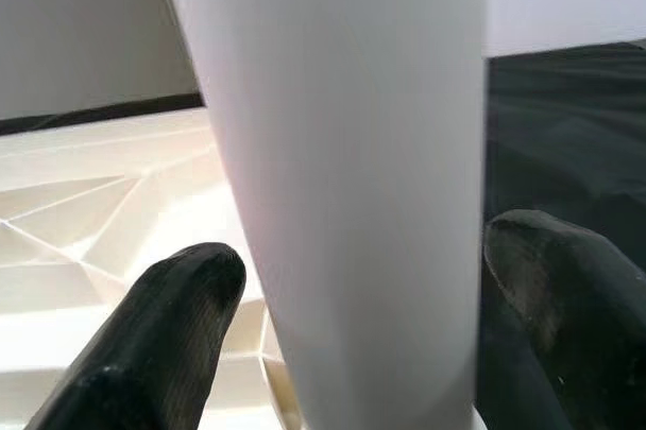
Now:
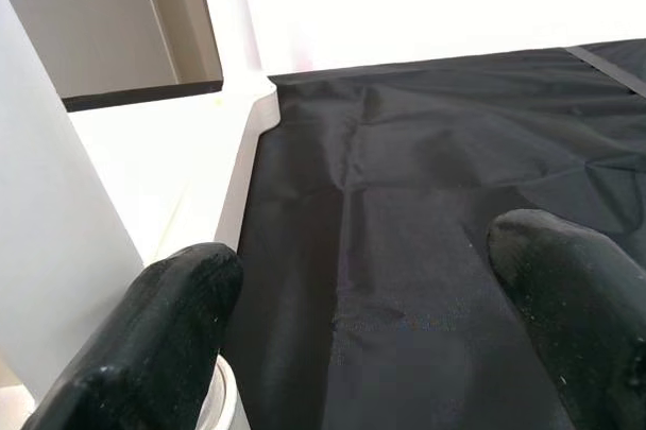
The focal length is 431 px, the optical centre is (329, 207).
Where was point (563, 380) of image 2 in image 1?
on the gripper
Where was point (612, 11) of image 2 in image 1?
out of view
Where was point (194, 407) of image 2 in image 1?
on the gripper
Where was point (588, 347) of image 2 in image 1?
on the gripper
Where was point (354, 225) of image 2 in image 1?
hidden
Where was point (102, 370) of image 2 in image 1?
on the gripper
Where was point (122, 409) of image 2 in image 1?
on the gripper
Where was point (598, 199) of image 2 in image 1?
out of view
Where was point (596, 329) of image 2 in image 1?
on the gripper
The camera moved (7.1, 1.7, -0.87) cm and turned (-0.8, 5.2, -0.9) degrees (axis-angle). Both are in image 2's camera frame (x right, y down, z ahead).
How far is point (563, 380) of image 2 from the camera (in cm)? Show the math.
Same point in image 1: it moves with the camera, so can't triangulate
Depth ≈ 7.7 cm
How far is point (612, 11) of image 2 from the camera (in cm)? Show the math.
Same point in image 1: out of view, so can't triangulate
Depth ≈ 51.2 cm
